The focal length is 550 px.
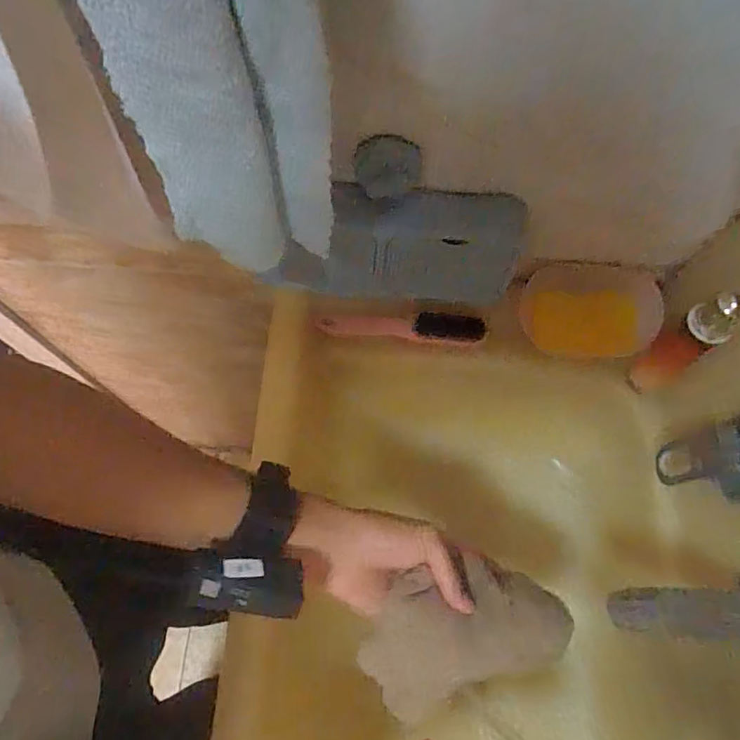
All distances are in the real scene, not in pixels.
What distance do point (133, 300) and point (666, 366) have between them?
2.091 ft

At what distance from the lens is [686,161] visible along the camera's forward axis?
0.438 metres

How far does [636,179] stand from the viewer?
18.03 inches

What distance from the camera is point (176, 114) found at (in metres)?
0.317

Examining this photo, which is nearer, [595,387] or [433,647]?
[433,647]

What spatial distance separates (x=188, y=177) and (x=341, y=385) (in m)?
0.309

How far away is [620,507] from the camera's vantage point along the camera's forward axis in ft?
2.050

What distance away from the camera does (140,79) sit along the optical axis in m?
0.297

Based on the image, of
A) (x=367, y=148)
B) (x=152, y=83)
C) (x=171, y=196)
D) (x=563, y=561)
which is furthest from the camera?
(x=563, y=561)

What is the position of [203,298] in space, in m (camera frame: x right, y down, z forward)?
(-0.208, -0.089, 0.691)

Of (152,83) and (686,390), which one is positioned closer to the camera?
(152,83)

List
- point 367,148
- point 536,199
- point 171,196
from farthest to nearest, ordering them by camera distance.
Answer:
point 536,199 > point 367,148 > point 171,196

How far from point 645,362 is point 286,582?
1.423 ft

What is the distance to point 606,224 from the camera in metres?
0.504

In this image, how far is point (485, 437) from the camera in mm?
647

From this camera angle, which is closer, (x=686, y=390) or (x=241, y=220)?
(x=241, y=220)

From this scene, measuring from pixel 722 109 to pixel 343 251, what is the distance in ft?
1.016

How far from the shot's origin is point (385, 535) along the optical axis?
1.322 feet

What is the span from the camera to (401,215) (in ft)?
1.558

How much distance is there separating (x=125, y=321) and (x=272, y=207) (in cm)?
46.3

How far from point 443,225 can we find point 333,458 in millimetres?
306

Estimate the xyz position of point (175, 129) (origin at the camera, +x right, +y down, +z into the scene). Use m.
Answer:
(-0.116, -0.144, 0.329)

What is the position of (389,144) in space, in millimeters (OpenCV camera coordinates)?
(15, -180, 442)
